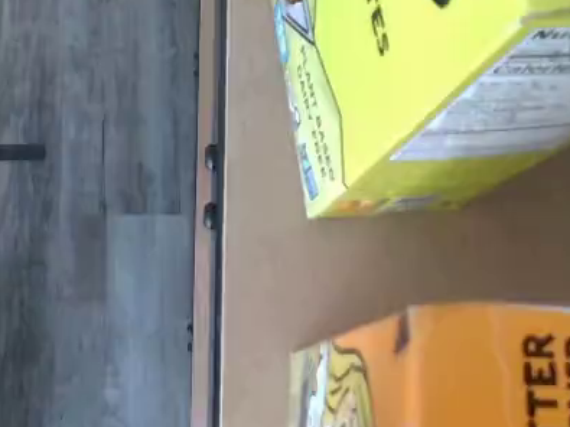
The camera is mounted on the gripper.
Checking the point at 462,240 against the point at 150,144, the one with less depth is the point at 462,240.
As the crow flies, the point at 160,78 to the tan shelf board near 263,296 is 80.2cm.
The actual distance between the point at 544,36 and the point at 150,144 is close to 90.3cm.
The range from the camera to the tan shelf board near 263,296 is 26.6cm.
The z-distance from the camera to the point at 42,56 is 102.1cm.
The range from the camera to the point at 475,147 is 20.0cm.
